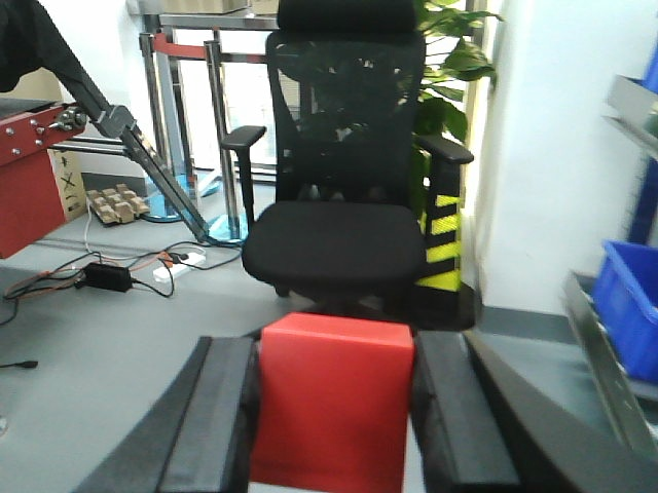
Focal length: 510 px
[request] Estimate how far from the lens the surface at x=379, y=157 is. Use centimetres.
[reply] 159.4 centimetres
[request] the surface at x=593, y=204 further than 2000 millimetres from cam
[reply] nope
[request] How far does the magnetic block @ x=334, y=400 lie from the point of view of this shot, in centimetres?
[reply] 10.2 centimetres
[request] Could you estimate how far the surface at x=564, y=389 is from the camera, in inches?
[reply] 58.7 inches
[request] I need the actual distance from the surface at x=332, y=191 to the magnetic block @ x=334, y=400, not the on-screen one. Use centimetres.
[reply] 155.3 centimetres
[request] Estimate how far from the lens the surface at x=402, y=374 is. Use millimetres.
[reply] 100 millimetres
